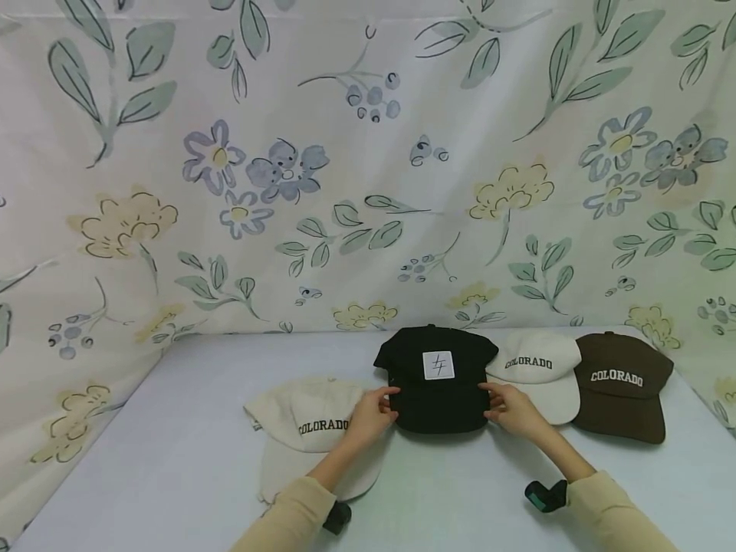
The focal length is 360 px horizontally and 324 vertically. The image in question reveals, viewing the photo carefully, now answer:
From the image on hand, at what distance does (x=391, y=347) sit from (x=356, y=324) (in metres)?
0.132

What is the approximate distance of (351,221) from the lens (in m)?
0.589

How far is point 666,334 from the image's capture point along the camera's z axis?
636 millimetres

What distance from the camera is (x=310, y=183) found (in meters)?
0.566

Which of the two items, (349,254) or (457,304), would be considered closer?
(349,254)

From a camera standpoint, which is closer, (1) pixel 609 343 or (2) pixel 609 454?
(2) pixel 609 454

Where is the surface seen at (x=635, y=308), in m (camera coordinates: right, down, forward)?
(0.561, 0.076, 0.695)

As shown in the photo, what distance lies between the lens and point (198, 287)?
2.278ft

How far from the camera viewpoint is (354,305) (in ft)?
2.401

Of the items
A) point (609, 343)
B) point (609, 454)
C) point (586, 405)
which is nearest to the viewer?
point (609, 454)

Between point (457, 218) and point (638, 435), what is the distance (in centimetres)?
46.8

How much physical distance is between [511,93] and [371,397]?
1.704 ft

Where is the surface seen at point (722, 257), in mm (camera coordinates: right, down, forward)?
(553, -33, 500)

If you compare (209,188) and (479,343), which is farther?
(479,343)

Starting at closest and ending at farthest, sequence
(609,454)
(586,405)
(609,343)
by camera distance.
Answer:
(609,454), (586,405), (609,343)

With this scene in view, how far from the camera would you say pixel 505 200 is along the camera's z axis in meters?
0.557

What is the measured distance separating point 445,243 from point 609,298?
0.388 m

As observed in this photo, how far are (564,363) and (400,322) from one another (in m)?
0.328

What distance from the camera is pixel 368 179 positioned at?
559mm

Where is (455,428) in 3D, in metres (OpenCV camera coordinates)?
(0.137, 0.266, 0.551)

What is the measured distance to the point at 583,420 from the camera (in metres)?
0.535

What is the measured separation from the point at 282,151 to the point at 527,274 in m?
0.482

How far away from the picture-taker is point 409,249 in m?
0.633
